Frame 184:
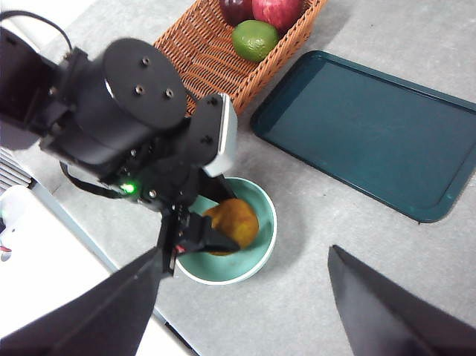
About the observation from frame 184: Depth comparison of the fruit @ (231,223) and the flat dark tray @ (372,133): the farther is the flat dark tray.
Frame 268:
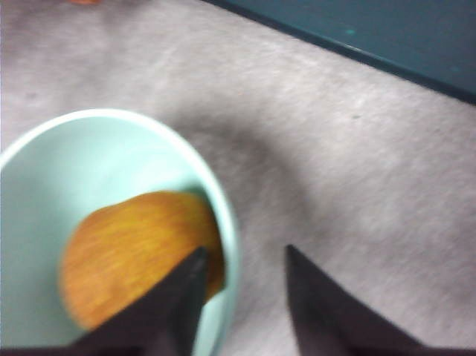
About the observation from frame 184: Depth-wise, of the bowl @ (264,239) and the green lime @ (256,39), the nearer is the bowl.
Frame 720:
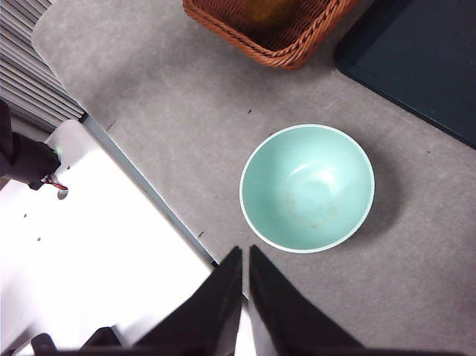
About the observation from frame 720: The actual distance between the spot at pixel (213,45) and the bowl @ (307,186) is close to 248mm.
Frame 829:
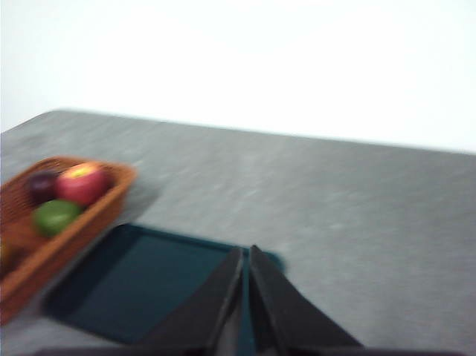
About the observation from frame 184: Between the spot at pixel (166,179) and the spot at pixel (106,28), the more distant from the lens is the spot at pixel (106,28).
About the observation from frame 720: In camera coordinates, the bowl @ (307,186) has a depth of 347mm.
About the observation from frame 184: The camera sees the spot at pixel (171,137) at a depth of 263mm.
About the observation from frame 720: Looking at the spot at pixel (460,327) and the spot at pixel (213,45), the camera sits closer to the spot at pixel (460,327).
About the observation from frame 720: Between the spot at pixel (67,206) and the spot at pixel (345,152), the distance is 375mm.
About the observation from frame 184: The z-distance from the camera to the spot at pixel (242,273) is 344mm.
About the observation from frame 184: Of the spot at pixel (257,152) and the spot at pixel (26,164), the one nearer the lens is the spot at pixel (257,152).
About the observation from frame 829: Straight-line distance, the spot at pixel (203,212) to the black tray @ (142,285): 159mm.
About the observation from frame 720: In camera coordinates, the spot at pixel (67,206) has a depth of 463mm.
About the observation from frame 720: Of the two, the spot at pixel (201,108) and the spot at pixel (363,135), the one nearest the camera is the spot at pixel (363,135).
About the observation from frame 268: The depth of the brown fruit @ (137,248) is 126mm.
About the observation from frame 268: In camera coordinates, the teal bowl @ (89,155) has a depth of 149mm.
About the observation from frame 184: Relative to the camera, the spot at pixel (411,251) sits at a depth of 350mm.
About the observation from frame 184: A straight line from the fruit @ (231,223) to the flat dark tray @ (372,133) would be 213mm long.
